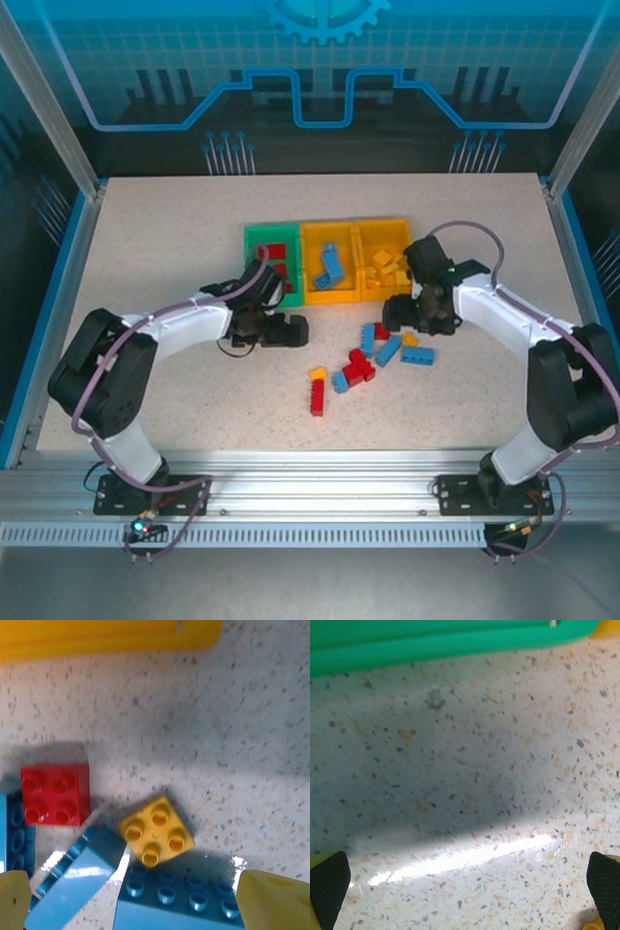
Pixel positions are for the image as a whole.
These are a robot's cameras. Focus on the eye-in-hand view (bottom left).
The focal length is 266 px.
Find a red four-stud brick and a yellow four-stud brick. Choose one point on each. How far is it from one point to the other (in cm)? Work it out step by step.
Red four-stud brick: pixel (55, 794), depth: about 13.6 cm
Yellow four-stud brick: pixel (156, 830), depth: about 14.3 cm
Offset in the image plane: about 5.6 cm
Depth offset = 14.3 - 13.6 = 0.7 cm
Total distance = sqrt(offset in the image plane^2 + depth offset^2) = sqrt(5.6^2 + 0.7^2) = 5.6 cm
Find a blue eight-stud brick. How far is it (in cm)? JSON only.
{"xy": [182, 904], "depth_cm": 13.4}
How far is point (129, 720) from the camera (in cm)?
14.3
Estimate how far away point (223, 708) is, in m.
0.135
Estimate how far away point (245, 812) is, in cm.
14.4
